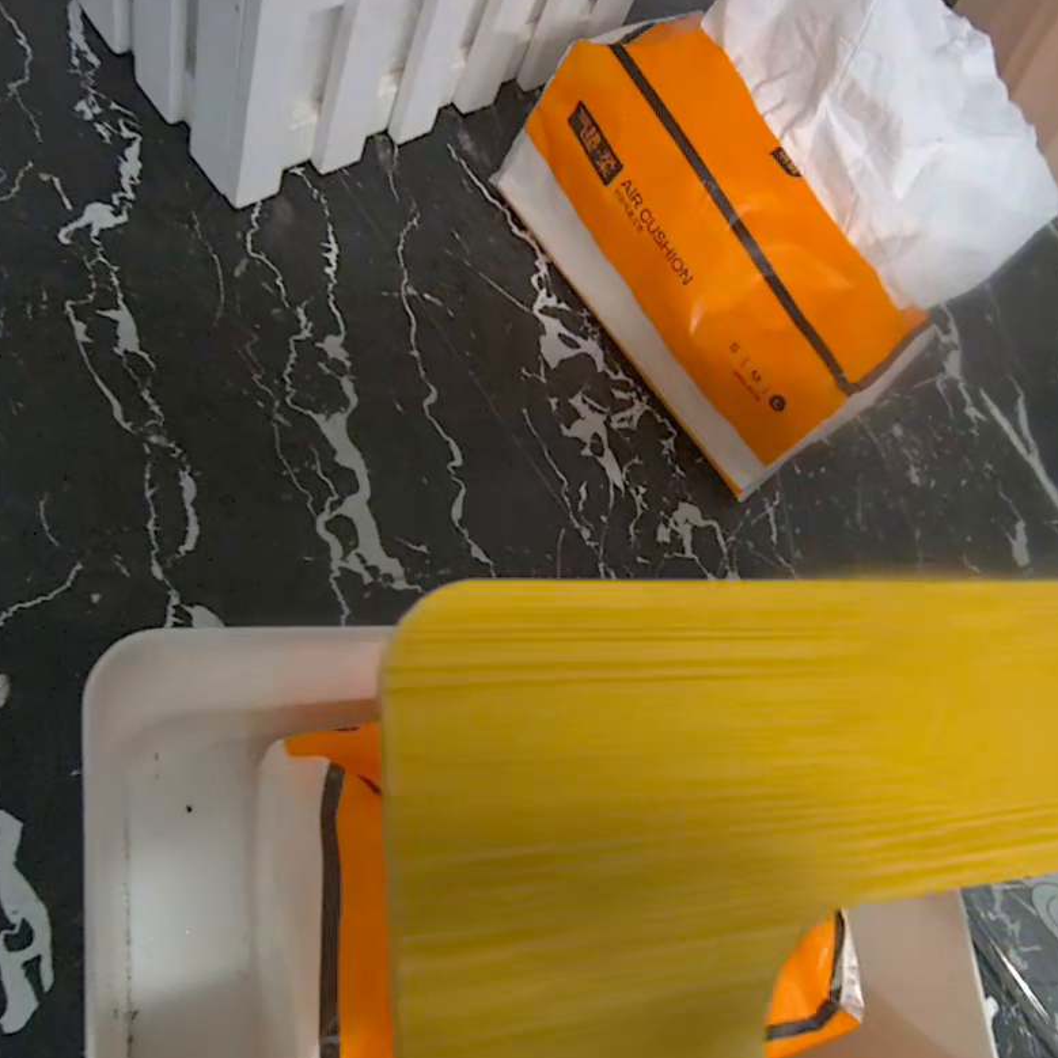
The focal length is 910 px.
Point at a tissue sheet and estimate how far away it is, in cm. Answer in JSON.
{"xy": [873, 80], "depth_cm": 30.5}
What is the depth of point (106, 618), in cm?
26.4
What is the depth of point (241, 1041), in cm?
24.8
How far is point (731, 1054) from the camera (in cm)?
11.6
